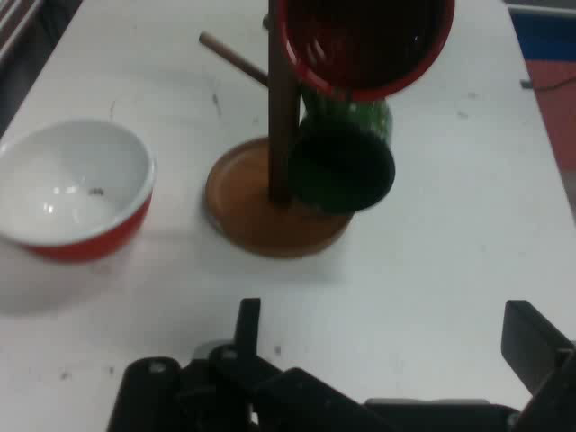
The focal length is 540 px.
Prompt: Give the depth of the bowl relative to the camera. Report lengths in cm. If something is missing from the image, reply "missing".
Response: It's roughly 53 centimetres from the lens.

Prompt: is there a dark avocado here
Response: No.

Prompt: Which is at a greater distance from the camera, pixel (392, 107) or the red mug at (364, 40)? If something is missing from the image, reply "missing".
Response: My answer is pixel (392, 107).

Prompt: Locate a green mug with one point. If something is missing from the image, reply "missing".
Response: (347, 162)

